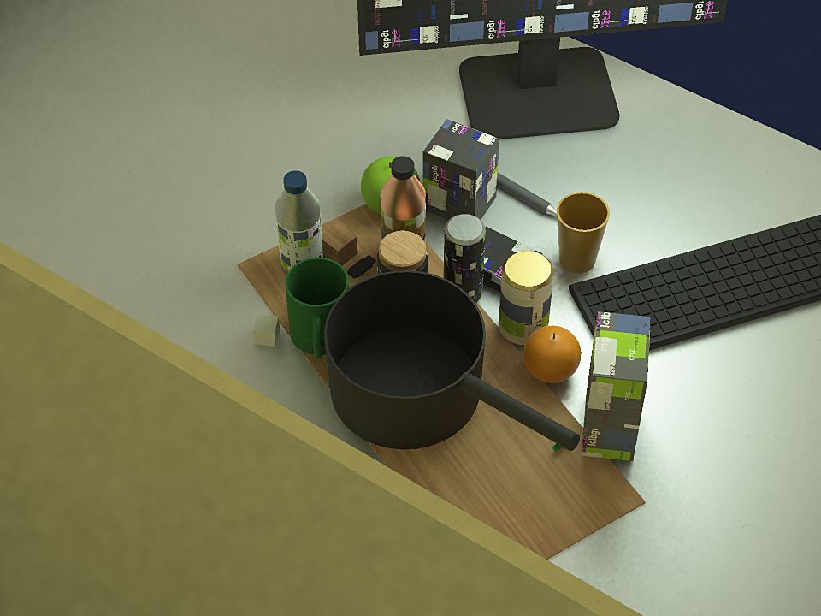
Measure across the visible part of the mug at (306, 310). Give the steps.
Real size ≈ 12.1 cm
Opposite edges: (295, 345), (325, 258)
Apparent size = √((325 - 295)² + (345 - 258)²) = 92 px
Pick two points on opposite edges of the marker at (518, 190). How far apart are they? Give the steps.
Real size ≈ 10.0 cm
Opposite edges: (497, 178), (556, 213)
Apparent size = √((556 - 497)² + (213 - 178)²) = 69 px
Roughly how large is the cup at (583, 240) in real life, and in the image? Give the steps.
Real size ≈ 11.0 cm
Opposite edges: (583, 192), (583, 272)
Apparent size = 272 - 192 = 80 px
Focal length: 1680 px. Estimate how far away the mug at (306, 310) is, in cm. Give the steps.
Depth = focal length · real size / apparent size = 1680 · 12.1 / 92 = 221.0 cm
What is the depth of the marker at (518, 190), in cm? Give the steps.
Depth = focal length · real size / apparent size = 1680 · 10.0 / 69 = 243.5 cm
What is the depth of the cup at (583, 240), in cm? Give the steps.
Depth = focal length · real size / apparent size = 1680 · 11.0 / 80 = 231.0 cm
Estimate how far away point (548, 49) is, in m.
2.44
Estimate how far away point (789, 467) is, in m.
2.10
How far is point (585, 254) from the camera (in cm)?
225.5
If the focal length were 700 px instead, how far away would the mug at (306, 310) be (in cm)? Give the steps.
Depth = focal length · real size / apparent size = 700 · 12.1 / 92 = 92.1 cm
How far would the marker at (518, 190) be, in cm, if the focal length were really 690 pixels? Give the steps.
Depth = focal length · real size / apparent size = 690 · 10.0 / 69 = 100.0 cm
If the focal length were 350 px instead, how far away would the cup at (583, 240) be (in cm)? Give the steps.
Depth = focal length · real size / apparent size = 350 · 11.0 / 80 = 48.1 cm
